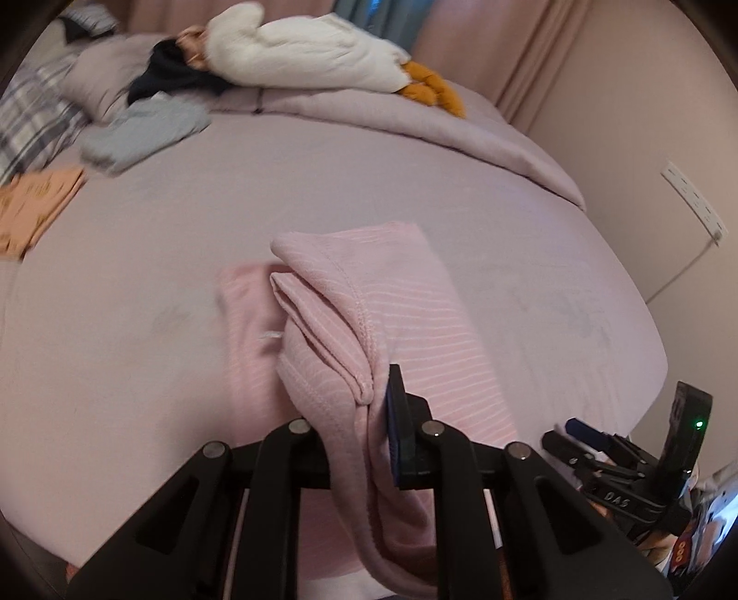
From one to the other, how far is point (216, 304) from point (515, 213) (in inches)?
21.50

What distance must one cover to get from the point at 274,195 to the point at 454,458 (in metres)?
0.335

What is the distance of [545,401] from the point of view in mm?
242

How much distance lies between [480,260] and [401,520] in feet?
1.071

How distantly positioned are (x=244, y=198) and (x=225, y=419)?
0.250 metres

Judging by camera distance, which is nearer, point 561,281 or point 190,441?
point 190,441

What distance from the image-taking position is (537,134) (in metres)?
1.256

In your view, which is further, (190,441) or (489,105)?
(489,105)

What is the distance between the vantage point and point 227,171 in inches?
12.79

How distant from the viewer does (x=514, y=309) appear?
0.312m

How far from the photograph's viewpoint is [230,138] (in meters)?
0.388

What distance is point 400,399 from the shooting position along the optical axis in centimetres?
9.0

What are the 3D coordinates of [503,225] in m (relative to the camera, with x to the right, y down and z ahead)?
(0.236, -0.136, 0.447)

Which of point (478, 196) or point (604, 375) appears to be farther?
point (478, 196)

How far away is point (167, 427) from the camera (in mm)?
142

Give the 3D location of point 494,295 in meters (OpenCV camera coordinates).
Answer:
(0.148, -0.009, 0.316)

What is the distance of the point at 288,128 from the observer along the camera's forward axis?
459 millimetres

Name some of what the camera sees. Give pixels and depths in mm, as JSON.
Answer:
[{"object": "bed", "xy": [415, 185], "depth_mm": 431}]
